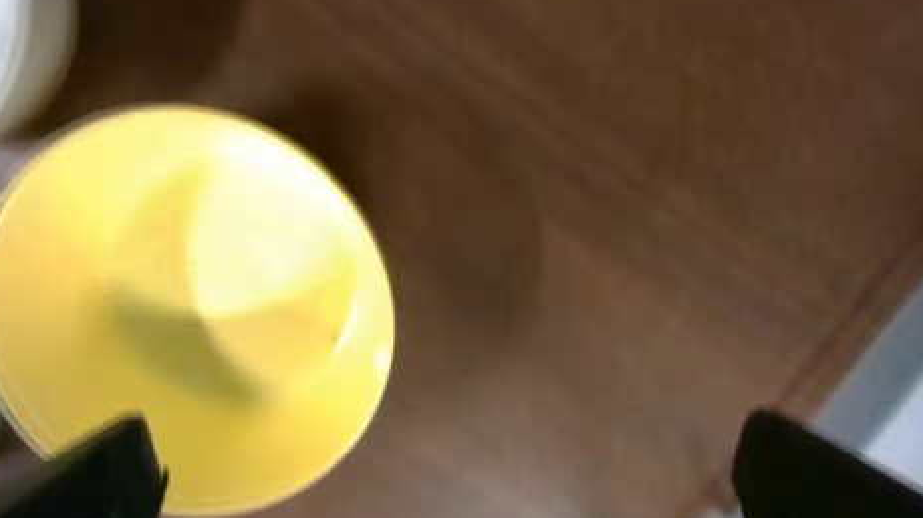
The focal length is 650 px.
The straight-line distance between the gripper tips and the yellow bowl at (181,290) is 0.159 meters.
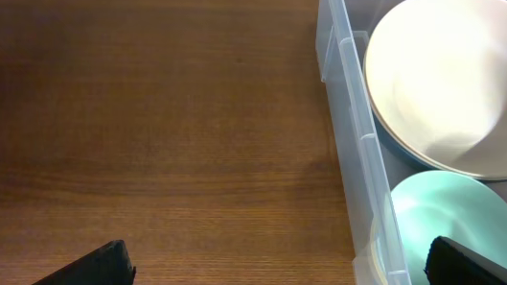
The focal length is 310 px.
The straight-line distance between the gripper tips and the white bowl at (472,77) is 0.350 meters.
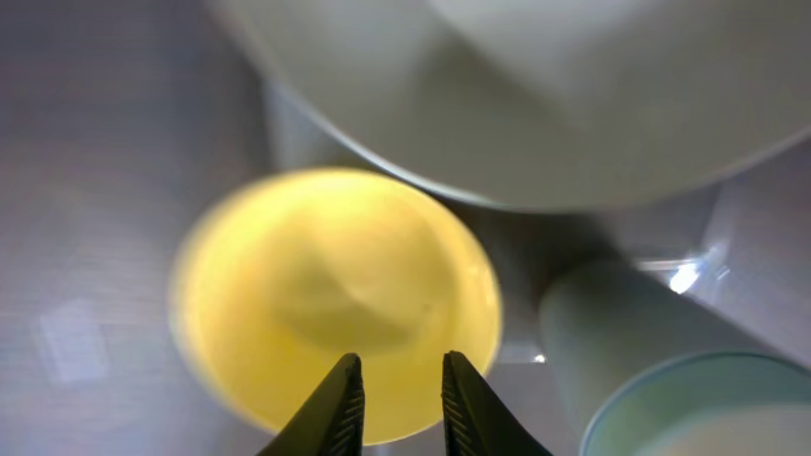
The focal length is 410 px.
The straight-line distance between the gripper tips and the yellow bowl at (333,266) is 0.104 meters.
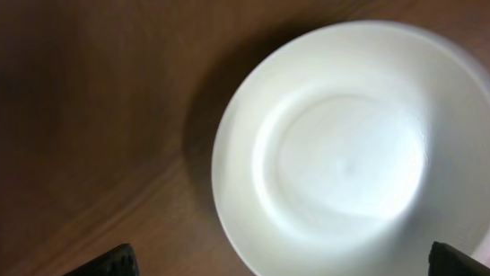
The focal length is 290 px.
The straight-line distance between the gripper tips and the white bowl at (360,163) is 0.172 meters.
